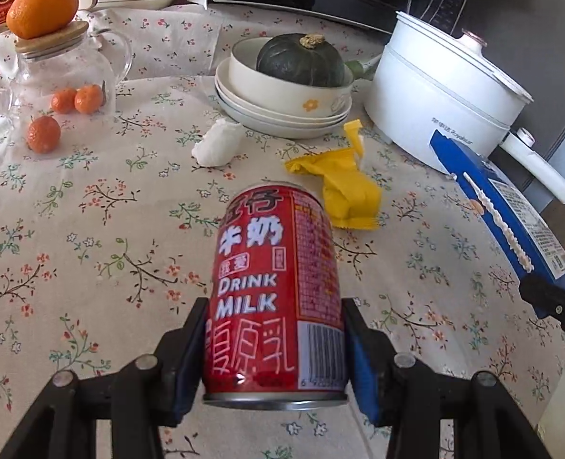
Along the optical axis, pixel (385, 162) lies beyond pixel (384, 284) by 4.4 inches.
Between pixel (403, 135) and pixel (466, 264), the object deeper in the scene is pixel (403, 135).
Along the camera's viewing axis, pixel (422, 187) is 13.4 inches out.
